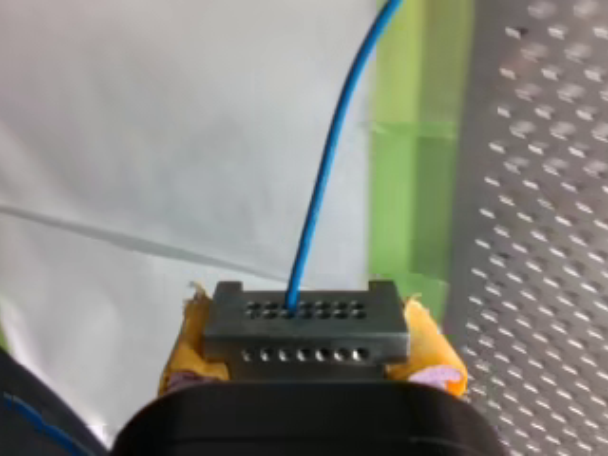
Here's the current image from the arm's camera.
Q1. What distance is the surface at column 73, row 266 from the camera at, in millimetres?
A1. 490

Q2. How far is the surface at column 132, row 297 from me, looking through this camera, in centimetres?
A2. 48.1

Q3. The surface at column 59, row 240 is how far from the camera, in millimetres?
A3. 481

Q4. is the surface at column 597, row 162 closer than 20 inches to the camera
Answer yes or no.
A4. Yes.

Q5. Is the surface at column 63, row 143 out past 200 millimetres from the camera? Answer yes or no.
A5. Yes.

